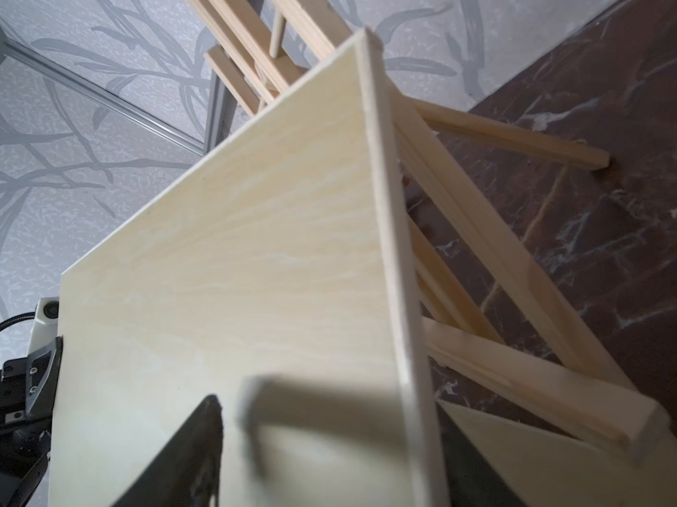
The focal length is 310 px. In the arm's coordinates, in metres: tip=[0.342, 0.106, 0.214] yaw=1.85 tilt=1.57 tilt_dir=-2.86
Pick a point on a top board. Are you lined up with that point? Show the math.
Top board: at (251, 282)
Where the gripper would land if lowered vertically: (317, 408)
Error right in the picture ≈ 0.016 m (as if seen from straight overhead; perspective puts the point's pixel left of the landing spot)
Error up in the picture ≈ 0.018 m
Picture right, in the arm's axes = (cos(yaw), sin(yaw)) = (cos(1.85), sin(1.85)) = (-0.276, 0.961)
Picture up, in the arm's axes = (-sin(yaw), cos(yaw)) = (-0.961, -0.276)
Move = error right * picture right + error up * picture up = 0.016 * (-0.276, 0.961) + 0.018 * (-0.961, -0.276) = (-0.022, 0.010) m
New position = tip + move = (0.342, 0.106) + (-0.022, 0.010) = (0.320, 0.116) m
Distance to move = sqrt((-0.022)^2 + 0.010^2) = 0.024 m
Lined up (within 0.02 m)? 0.024 >= 0.02, so no
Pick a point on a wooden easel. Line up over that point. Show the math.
Wooden easel: at (584, 395)
Where the gripper would land if lowered vertically: (317, 408)
Error right in the picture ≈ 0.029 m
Error up in the picture ≈ 0.026 m
Picture right, in the arm's axes = (cos(yaw), sin(yaw)) = (cos(1.85), sin(1.85)) = (-0.276, 0.961)
Picture up, in the arm's axes = (-sin(yaw), cos(yaw)) = (-0.961, -0.276)
Move = error right * picture right + error up * picture up = 0.029 * (-0.276, 0.961) + 0.026 * (-0.961, -0.276) = (-0.033, 0.021) m
New position = tip + move = (0.342, 0.106) + (-0.033, 0.021) = (0.309, 0.127) m
Distance to move = sqrt((-0.033)^2 + 0.021^2) = 0.039 m
Lined up to begin with (within 0.02 m)? 0.039 >= 0.02, so no
